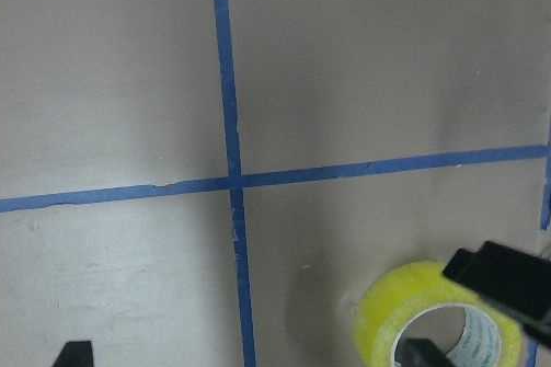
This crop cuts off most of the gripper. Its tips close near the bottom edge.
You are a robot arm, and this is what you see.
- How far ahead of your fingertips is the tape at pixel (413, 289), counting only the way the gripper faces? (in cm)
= 20.9
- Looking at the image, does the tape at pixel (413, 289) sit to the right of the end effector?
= yes
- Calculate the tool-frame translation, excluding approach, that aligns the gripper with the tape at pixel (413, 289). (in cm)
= 13.2 right, 5.0 down
